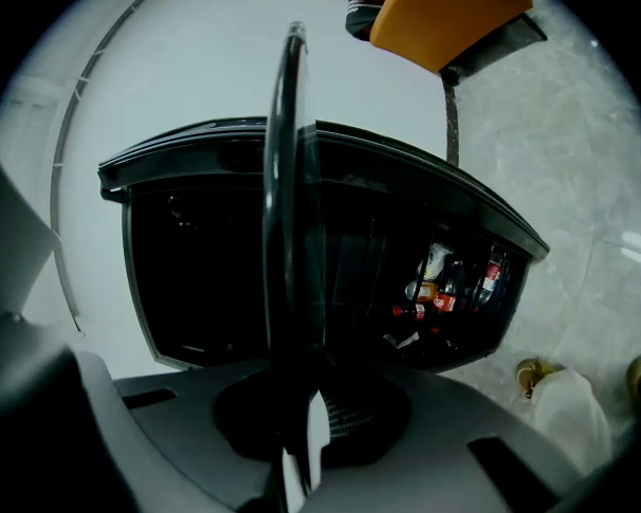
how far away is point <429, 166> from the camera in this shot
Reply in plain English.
Around 0.132 m.
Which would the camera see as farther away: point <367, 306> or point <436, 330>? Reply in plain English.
Point <367, 306> is the farther one.
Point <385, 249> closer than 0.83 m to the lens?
Yes
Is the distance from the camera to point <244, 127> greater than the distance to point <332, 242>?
No
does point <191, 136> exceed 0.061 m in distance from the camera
Yes
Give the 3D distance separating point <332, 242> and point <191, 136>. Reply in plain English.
About 0.429 m apart.
